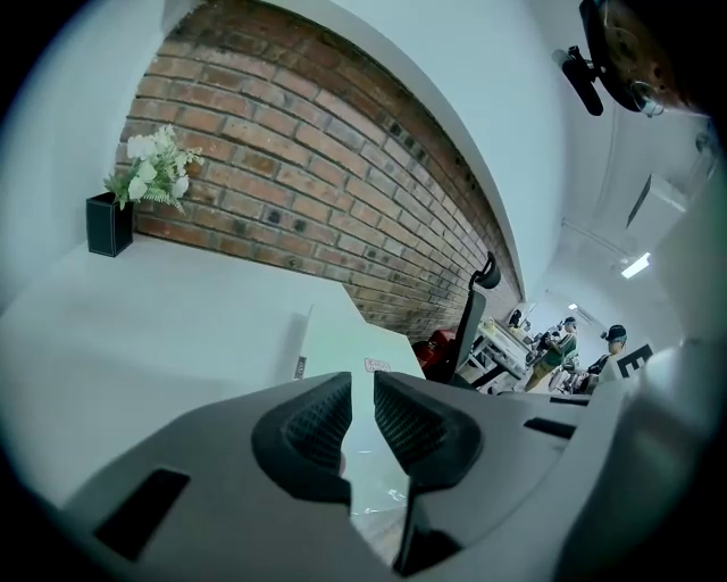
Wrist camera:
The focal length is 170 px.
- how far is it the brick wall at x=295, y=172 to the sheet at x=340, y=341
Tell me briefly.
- 46.1cm or so.
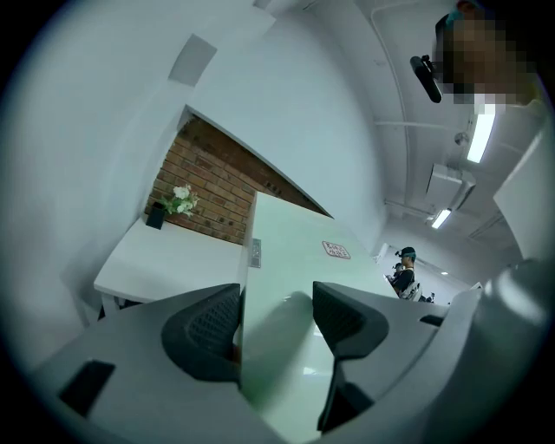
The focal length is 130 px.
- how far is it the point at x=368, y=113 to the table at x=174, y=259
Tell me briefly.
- 267.7cm or so.
